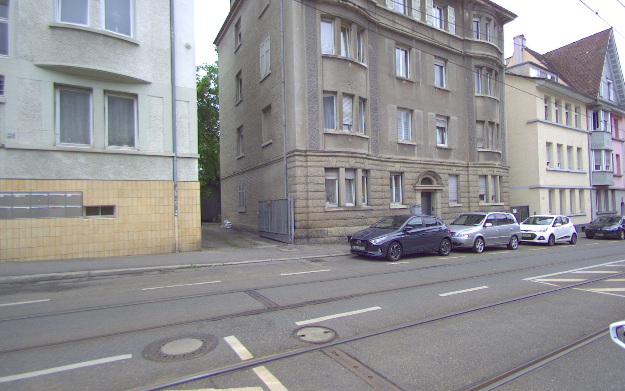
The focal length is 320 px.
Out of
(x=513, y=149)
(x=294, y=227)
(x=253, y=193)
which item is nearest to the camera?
(x=294, y=227)

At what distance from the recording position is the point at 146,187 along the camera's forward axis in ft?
32.9

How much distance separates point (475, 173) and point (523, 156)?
22.3 feet

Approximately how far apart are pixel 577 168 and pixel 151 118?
3113cm

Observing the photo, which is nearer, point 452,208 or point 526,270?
point 526,270

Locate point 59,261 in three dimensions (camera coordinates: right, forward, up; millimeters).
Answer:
(-6606, 8299, -1580)

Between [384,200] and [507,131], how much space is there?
15.0 metres

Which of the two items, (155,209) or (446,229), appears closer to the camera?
(155,209)

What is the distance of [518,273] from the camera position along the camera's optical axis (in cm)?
780

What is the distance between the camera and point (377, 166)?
612 inches

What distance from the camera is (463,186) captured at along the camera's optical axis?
752 inches

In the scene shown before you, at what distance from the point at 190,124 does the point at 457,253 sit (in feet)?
34.1

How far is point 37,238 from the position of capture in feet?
28.3

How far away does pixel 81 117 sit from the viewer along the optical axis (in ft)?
31.8

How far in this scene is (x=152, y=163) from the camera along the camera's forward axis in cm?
1017

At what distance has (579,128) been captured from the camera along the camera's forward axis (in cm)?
2659

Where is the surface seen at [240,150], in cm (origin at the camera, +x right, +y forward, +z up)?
(-469, 2014, 289)

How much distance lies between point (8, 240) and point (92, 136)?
3334mm

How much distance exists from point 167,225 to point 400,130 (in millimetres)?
12185

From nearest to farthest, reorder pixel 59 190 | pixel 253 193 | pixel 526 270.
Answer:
1. pixel 526 270
2. pixel 59 190
3. pixel 253 193

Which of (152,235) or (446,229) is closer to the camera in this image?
(152,235)

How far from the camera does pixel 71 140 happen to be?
9.44 metres

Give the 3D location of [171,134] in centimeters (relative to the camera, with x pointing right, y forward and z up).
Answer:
(-469, 1047, 200)
